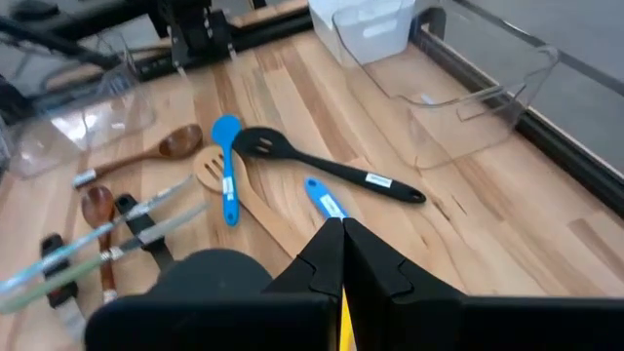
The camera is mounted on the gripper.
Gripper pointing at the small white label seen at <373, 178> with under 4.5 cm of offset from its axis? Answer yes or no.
No
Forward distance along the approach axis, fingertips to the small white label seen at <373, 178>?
24.9 cm
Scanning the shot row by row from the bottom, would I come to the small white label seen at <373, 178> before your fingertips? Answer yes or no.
No
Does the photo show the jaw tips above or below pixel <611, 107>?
Below
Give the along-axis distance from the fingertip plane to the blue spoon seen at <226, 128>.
37.6 cm
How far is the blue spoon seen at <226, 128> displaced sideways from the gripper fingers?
14.0 cm to the left
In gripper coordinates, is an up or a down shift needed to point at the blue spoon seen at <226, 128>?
Down
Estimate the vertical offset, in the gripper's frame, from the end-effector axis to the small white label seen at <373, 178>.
7.6 cm down
